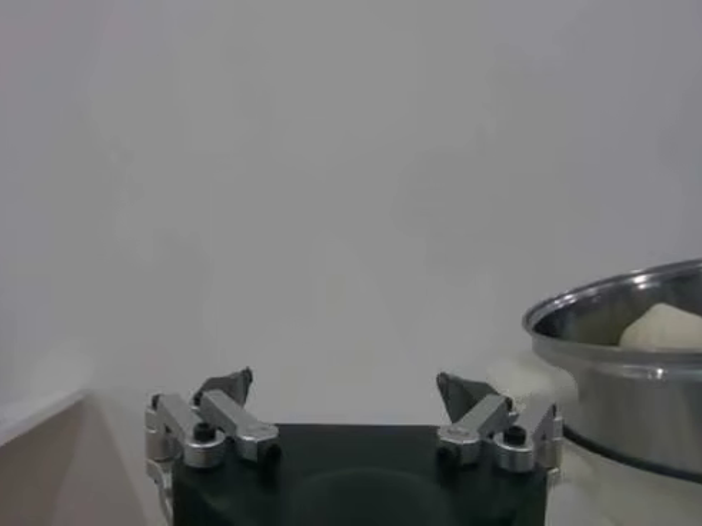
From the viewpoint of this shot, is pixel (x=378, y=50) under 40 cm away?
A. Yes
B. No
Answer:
B
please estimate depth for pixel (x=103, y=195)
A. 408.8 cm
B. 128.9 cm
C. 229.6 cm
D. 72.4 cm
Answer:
D
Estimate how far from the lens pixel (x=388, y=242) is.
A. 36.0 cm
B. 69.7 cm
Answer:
B
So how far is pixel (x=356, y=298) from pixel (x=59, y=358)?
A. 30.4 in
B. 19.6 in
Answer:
B
